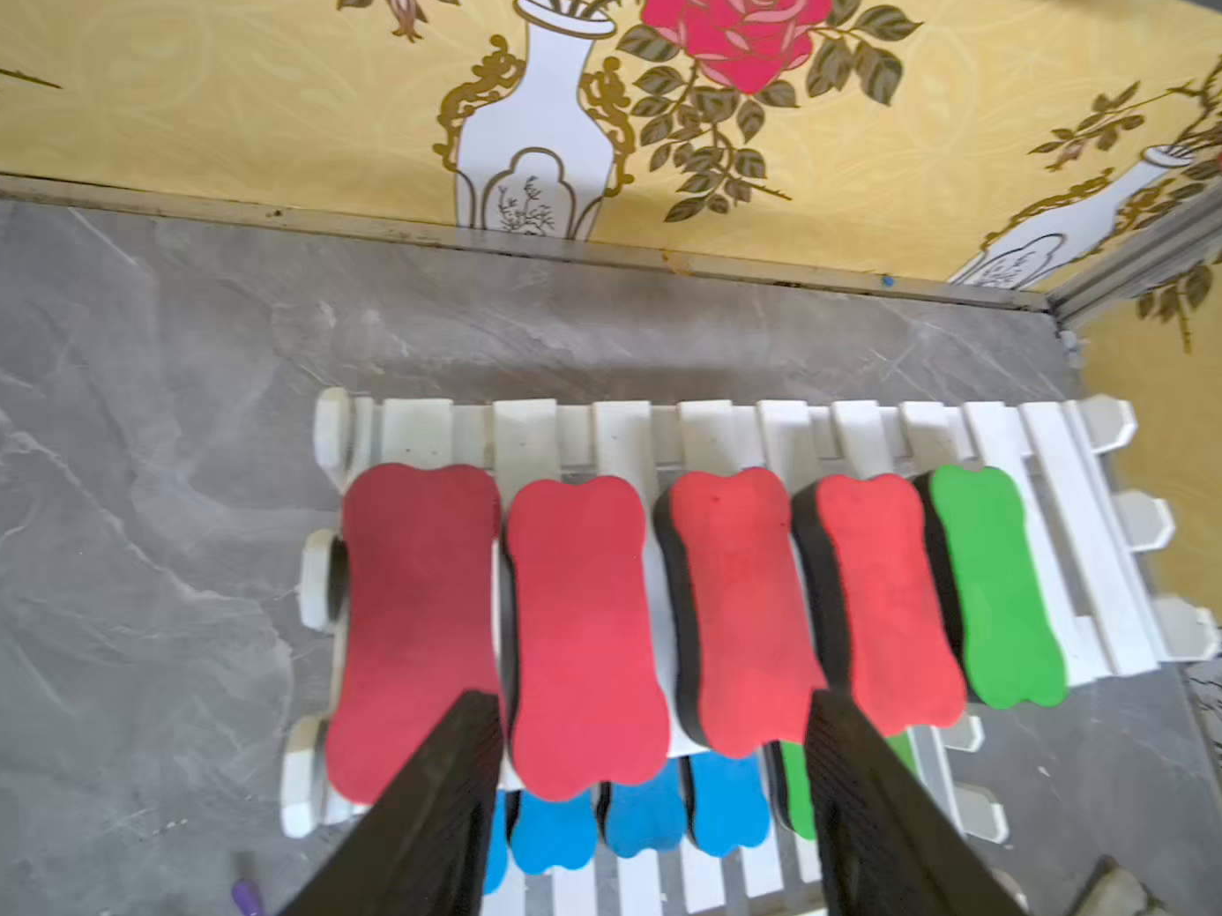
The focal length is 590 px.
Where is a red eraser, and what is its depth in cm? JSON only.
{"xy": [419, 518], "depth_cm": 15.1}
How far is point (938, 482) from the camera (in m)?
0.20
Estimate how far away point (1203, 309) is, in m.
0.62
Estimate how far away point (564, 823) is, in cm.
26.1
